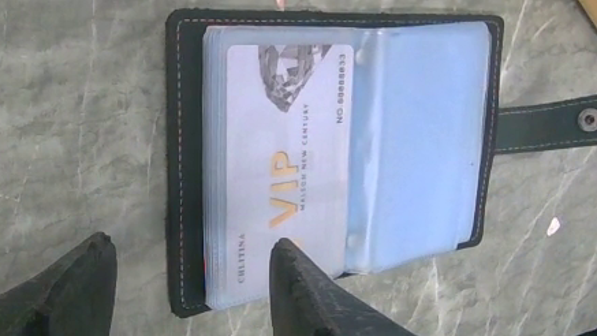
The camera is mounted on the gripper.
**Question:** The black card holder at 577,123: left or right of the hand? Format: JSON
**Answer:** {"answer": "right"}

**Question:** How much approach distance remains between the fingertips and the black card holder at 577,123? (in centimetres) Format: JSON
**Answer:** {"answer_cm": 11.9}

